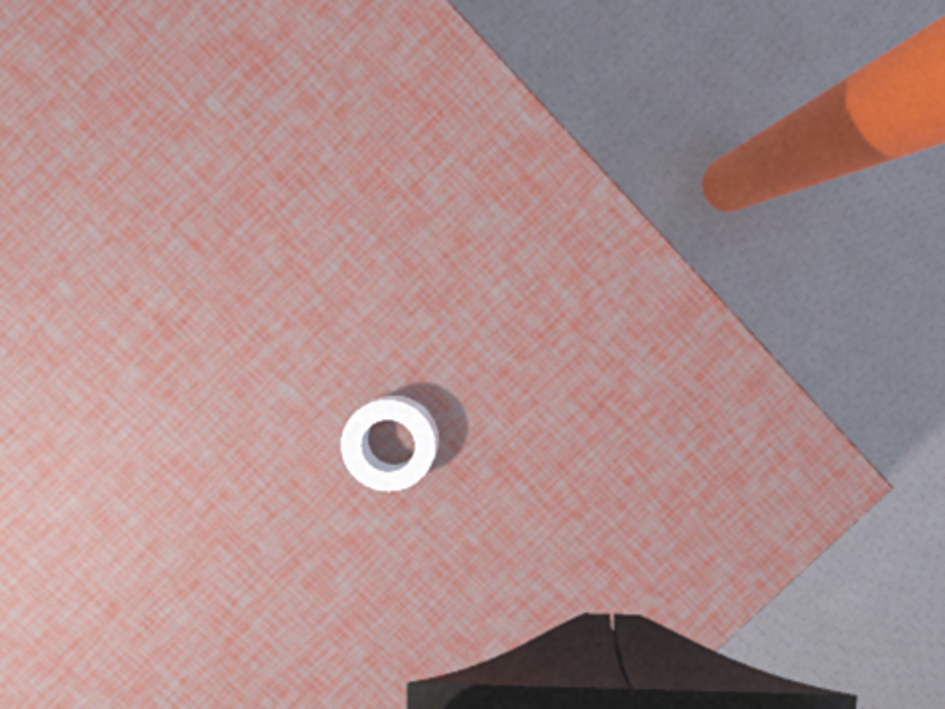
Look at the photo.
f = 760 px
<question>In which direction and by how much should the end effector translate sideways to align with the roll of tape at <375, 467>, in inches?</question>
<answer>Left by 5.0 in</answer>
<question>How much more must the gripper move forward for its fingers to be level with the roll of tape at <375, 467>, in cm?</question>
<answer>28.8 cm</answer>
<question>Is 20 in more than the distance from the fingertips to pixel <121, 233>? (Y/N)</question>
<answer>Y</answer>
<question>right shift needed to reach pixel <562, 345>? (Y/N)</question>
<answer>N</answer>
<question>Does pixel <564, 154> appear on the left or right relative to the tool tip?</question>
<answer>Left</answer>
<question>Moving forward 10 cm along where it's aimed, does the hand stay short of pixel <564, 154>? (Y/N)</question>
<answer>Y</answer>
